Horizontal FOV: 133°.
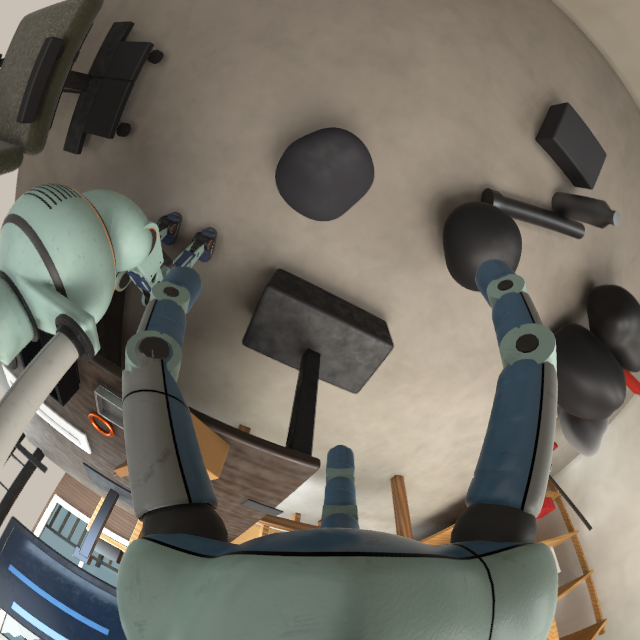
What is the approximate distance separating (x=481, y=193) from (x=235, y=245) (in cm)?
107.7

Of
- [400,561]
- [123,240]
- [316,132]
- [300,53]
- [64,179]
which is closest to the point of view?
[400,561]

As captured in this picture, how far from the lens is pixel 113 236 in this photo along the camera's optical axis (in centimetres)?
46.0

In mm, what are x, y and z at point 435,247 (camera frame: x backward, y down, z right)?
(-1067, -306, 488)

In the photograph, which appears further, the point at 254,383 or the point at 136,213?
the point at 254,383

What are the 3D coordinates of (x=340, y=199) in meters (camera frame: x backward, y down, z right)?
(-0.784, -0.367, 0.062)

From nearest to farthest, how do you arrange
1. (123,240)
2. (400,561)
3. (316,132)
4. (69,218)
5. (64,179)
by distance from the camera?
(400,561) → (69,218) → (123,240) → (316,132) → (64,179)

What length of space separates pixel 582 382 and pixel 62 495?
426.5 cm

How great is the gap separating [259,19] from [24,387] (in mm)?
1398

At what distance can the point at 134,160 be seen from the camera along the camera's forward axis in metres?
0.919

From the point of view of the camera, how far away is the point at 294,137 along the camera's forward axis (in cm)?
89.5

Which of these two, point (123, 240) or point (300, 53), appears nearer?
point (123, 240)

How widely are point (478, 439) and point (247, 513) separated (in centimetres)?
165.7

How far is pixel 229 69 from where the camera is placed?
74.5cm

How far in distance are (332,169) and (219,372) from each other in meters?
1.193

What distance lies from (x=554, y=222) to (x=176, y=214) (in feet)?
5.518

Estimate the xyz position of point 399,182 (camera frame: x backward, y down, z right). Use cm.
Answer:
(-95.6, -53.8, 31.1)

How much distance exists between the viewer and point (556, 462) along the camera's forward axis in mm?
1919

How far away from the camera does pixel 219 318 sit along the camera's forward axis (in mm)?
1280

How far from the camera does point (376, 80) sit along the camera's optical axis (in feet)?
2.497

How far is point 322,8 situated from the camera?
0.594 meters

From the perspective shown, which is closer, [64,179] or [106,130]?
[106,130]

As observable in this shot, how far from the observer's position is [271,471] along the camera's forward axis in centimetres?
63.2
